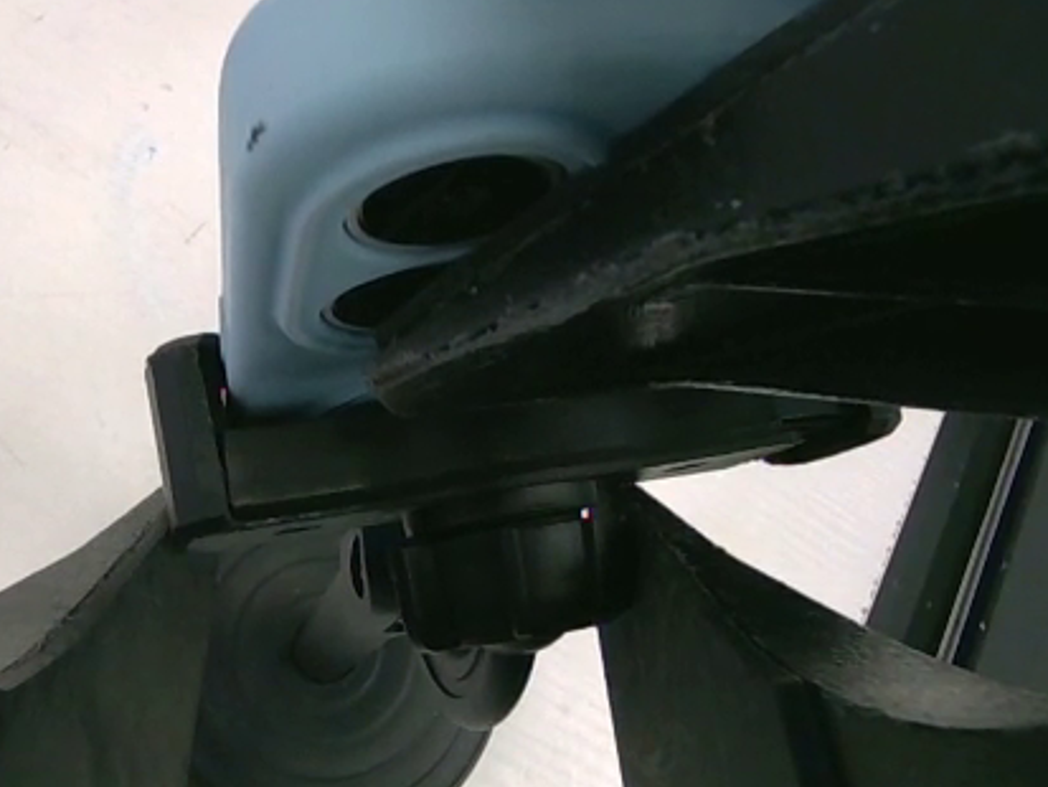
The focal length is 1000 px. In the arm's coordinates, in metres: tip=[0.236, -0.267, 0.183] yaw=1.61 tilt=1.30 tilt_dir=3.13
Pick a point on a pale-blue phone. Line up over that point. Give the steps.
Pale-blue phone: pixel (440, 138)
Where the gripper would land: (405, 496)
Offset right in the image ~ -0.013 m, after correcting for the viewing angle (in raw pixels, the point is right of the landing spot)
Offset up in the image ~ -0.002 m
Image right, in the arm's axes = (cos(yaw), sin(yaw)) = (cos(1.61), sin(1.61)) = (-0.039, 0.999)
Image up, in the arm's axes = (-sin(yaw), cos(yaw)) = (-0.999, -0.039)
Move = offset right * image right + offset up * image up = -0.013 * (-0.039, 0.999) + (-0.002) * (-0.999, -0.039) = (0.003, -0.013) m
Target = tip + move = (0.236, -0.267) + (0.003, -0.013) = (0.239, -0.280) m
Distance to move = sqrt(0.003**2 + (-0.013)**2) = 0.013 m
Lined up to begin with (within 0.02 m)? 0.013 < 0.02, so yes
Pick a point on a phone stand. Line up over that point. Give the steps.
Phone stand: pixel (336, 737)
Where the gripper would land: (405, 496)
Offset right in the image ~ 0.009 m, after correcting for the viewing angle (in raw pixels, the point is left of the landing spot)
Offset up in the image ~ -0.023 m
Image right, in the arm's axes = (cos(yaw), sin(yaw)) = (cos(1.61), sin(1.61)) = (-0.039, 0.999)
Image up, in the arm's axes = (-sin(yaw), cos(yaw)) = (-0.999, -0.039)
Move = offset right * image right + offset up * image up = 0.009 * (-0.039, 0.999) + (-0.023) * (-0.999, -0.039) = (0.023, 0.010) m
Target = tip + move = (0.236, -0.267) + (0.023, 0.010) = (0.259, -0.257) m
Distance to move = sqrt(0.023**2 + 0.010**2) = 0.025 m
Lined up to begin with (within 0.02 m)? 0.025 >= 0.02, so no
